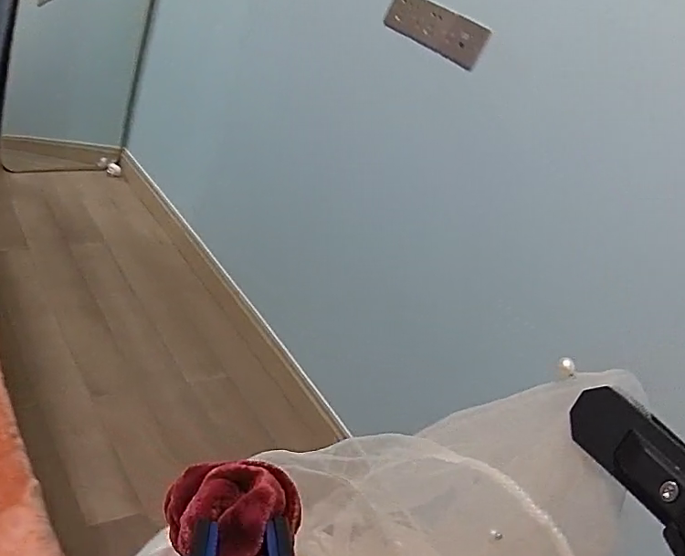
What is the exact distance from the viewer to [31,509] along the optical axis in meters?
0.402

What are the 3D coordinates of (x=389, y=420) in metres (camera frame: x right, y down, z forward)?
(0.106, 0.304, 1.195)

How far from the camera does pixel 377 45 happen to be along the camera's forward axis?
1167 mm

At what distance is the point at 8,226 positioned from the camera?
1486 millimetres

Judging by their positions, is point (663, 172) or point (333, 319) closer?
point (663, 172)

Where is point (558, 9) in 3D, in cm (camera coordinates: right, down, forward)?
(39.7, -48.9, 87.4)

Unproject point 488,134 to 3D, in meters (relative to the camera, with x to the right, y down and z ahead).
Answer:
(0.274, -0.271, 1.005)

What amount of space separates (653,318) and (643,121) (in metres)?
0.309

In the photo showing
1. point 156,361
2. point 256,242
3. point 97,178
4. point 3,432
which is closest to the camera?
point 3,432

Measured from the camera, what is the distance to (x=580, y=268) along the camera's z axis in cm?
89.3

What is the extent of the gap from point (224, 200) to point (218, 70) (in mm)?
404

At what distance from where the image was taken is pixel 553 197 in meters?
0.925

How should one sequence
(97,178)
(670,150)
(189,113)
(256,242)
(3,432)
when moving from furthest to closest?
(97,178), (189,113), (256,242), (670,150), (3,432)

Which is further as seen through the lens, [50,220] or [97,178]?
[97,178]

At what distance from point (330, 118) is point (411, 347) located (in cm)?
55.5

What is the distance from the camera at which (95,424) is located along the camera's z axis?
106.1 cm

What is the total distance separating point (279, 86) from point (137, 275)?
671mm

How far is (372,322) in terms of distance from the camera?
1228 millimetres

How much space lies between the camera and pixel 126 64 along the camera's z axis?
1.928 metres

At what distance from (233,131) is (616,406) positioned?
152.8 cm

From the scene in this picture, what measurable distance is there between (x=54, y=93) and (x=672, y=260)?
1.960 meters

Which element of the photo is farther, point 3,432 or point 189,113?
point 189,113

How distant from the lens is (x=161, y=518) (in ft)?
3.123
